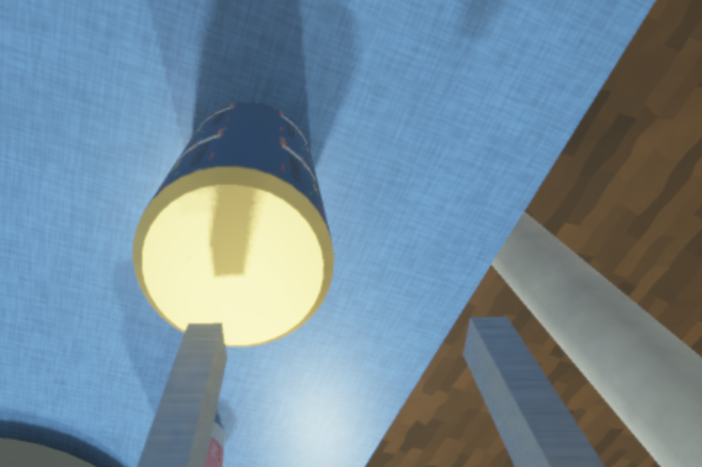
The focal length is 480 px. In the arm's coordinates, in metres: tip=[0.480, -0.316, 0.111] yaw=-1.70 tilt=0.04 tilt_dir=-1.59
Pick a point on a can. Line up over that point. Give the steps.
Can: pixel (238, 230)
Where the gripper would land: (311, 176)
Gap right in the picture ≈ -0.029 m
Gap up in the picture ≈ 0.022 m, after correcting for the viewing angle (in raw pixels, the point is below the landing spot)
Picture right, in the arm's axes = (cos(yaw), sin(yaw)) = (cos(-1.70), sin(-1.70)) = (-0.129, -0.992)
Picture up, in the arm's axes = (-sin(yaw), cos(yaw)) = (0.992, -0.129)
Move = gap right · picture right + gap up · picture up = -0.029 · (-0.129, -0.992) + 0.022 · (0.992, -0.129) = (0.026, 0.026) m
Target = tip + move = (0.480, -0.316) + (0.026, 0.026) = (0.506, -0.290) m
Distance to move = √(0.026² + 0.026²) = 0.037 m
Lined up before moving (within 0.02 m)? 0.037 ≥ 0.02, so no
